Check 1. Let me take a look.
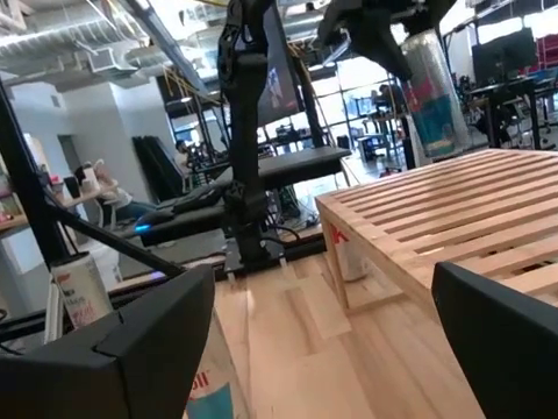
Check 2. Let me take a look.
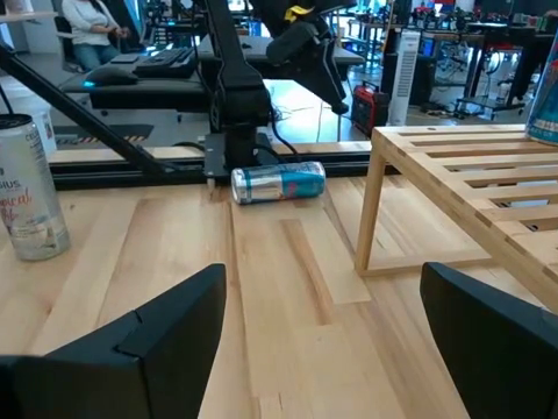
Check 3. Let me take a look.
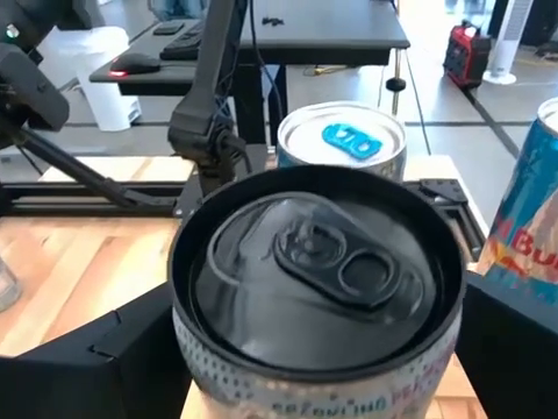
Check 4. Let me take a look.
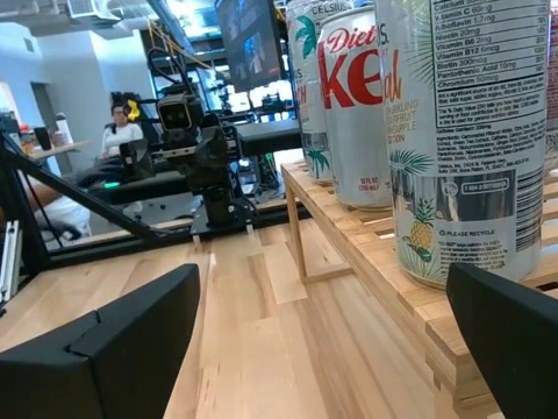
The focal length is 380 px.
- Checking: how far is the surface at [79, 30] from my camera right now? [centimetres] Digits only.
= 458.7
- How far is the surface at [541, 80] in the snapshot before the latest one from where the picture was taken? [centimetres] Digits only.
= 314.8
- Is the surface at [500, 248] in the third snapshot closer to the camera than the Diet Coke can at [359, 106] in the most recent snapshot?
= Yes
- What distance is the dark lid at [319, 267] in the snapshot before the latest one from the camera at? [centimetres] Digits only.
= 8.2
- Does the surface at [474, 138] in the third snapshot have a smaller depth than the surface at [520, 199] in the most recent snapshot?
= No
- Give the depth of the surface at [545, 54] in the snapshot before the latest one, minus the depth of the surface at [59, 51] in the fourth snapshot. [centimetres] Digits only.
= -86.4
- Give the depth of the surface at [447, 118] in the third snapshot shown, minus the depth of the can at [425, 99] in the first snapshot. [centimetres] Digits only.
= 226.0
